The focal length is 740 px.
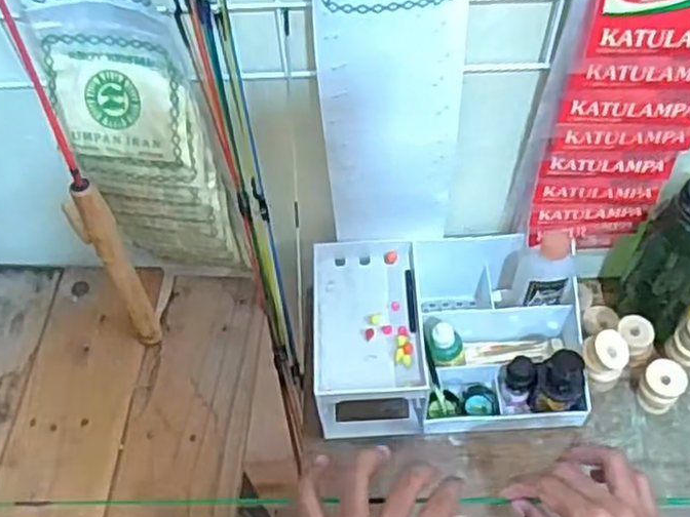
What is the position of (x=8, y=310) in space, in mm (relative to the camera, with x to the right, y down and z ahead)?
(-293, 45, 649)

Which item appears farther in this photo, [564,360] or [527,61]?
[564,360]

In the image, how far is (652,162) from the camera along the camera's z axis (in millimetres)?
547

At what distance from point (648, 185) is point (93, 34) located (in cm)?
41.8

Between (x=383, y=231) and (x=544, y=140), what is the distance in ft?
0.533

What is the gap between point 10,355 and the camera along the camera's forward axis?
0.624 meters

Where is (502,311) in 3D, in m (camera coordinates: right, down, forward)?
(0.142, 0.047, 0.663)

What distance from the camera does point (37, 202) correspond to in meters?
0.612

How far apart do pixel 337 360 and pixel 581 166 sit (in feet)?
0.805

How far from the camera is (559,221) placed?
617 mm

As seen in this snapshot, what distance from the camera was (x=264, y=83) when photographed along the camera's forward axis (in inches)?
20.32

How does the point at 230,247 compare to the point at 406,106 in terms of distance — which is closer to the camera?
the point at 406,106

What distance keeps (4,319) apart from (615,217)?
0.530m

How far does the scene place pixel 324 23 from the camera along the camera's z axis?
0.425 m

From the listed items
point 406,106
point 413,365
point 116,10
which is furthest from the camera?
point 413,365

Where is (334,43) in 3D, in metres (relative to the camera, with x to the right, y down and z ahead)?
(-0.006, -0.128, 0.435)

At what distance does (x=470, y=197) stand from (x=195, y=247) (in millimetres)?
237

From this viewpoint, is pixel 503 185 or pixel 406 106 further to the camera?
pixel 503 185

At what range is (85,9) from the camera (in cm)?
44.5

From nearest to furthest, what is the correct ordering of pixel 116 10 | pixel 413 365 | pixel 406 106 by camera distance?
pixel 116 10 < pixel 406 106 < pixel 413 365

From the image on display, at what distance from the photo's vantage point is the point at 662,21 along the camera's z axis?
431 millimetres

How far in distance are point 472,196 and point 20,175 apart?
1.217ft

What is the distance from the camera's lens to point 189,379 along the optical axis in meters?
0.601
